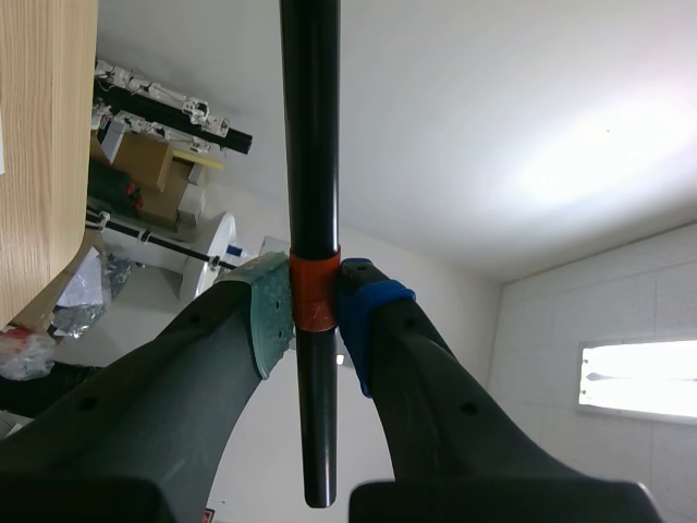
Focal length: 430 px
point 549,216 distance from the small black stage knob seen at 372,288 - Not in frame.
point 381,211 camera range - 2.44 metres.
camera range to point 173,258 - 2.22 metres.
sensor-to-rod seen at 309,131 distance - 0.10 metres.
